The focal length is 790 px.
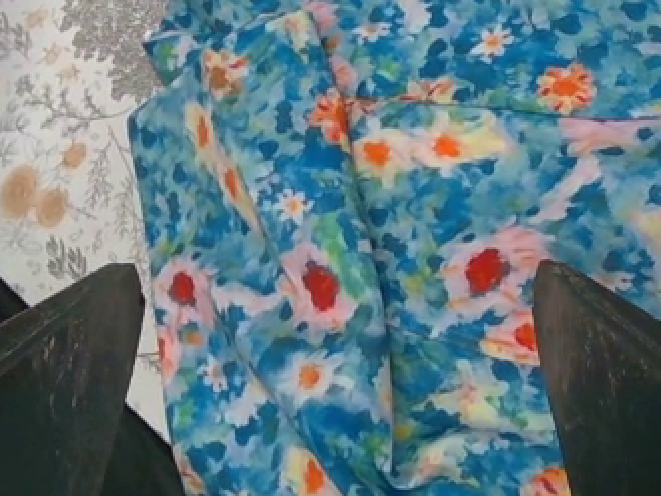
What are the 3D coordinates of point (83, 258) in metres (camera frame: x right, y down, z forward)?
(-0.161, 0.006, 0.518)

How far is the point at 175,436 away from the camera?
41.2cm

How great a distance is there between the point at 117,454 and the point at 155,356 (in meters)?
0.061

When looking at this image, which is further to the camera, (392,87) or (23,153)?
(23,153)

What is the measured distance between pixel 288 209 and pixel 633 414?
30.5 centimetres

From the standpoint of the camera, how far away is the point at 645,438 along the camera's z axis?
0.098 m

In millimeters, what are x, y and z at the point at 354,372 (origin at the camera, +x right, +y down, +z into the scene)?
(11, 54, 351)

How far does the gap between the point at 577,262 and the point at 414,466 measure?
113 millimetres

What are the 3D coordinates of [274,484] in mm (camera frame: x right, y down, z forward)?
(-26, 110, 379)

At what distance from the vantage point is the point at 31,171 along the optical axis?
22.21 inches

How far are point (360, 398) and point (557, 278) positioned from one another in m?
0.220

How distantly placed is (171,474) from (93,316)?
34.9 cm

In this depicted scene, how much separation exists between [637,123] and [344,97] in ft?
0.506

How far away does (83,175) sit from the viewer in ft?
1.755

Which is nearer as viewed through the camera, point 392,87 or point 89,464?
point 89,464

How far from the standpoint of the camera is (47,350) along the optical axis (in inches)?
4.10

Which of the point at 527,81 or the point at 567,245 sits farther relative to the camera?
the point at 527,81

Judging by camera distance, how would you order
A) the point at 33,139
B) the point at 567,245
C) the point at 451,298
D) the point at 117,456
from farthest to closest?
the point at 33,139 → the point at 117,456 → the point at 451,298 → the point at 567,245

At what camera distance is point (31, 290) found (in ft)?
1.759

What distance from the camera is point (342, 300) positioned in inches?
14.78

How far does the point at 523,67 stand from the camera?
380mm

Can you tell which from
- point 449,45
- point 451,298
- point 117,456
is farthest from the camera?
point 117,456

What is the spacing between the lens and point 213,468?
1.306ft
